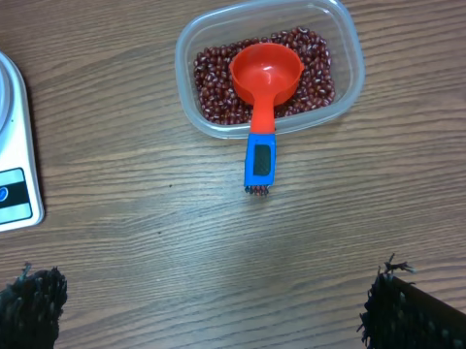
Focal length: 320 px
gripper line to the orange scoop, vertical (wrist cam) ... 3.7 cm up.
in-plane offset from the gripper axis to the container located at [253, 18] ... 3.0 cm right and 8.0 cm up.
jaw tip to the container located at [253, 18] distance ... 26.6 cm.
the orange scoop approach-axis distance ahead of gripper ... 26.1 cm.
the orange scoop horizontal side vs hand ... Right.
